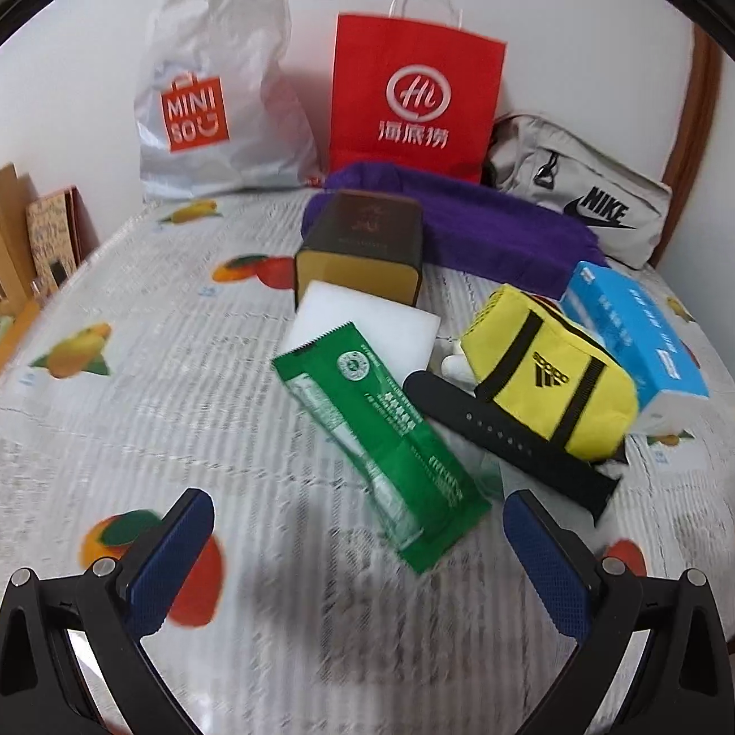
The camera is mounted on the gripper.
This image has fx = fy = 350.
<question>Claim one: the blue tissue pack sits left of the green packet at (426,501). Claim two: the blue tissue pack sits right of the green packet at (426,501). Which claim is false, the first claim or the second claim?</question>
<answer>The first claim</answer>
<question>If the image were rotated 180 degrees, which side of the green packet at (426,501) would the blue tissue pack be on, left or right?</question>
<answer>Left</answer>
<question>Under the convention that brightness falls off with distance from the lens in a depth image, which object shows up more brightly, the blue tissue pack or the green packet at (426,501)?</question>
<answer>The green packet</answer>
